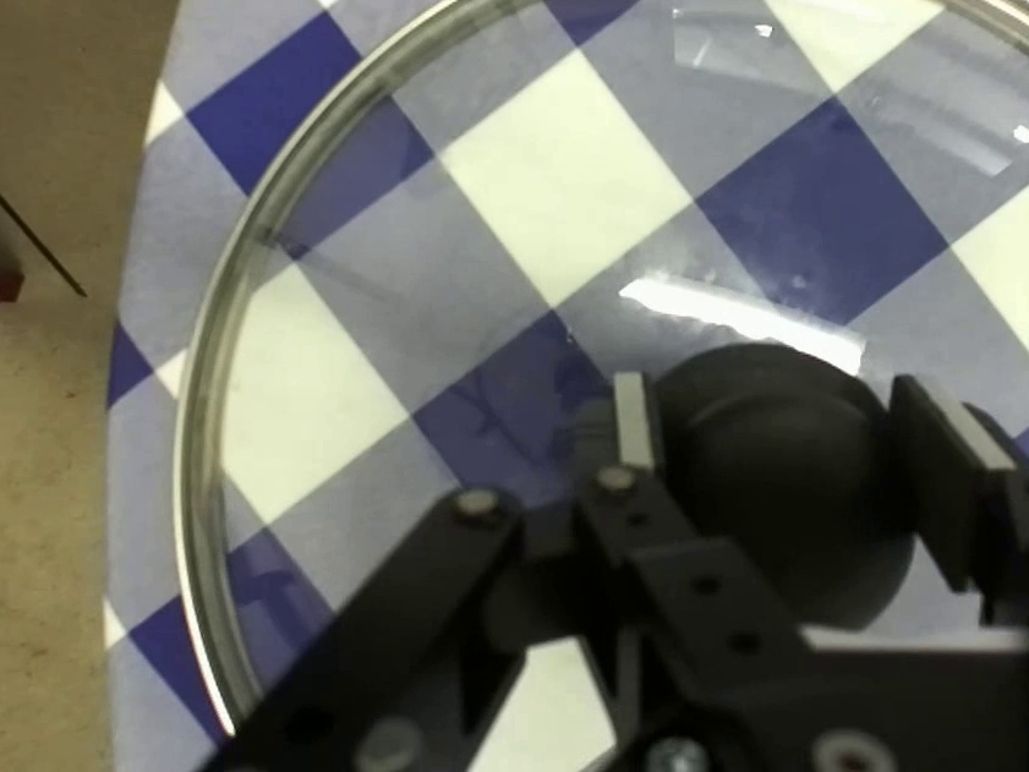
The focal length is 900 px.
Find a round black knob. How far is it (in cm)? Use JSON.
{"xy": [783, 477], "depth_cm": 15.0}
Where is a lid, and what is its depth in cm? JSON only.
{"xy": [580, 173], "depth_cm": 20.7}
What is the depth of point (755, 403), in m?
0.154
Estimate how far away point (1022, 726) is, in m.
0.086
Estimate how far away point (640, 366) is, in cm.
20.8
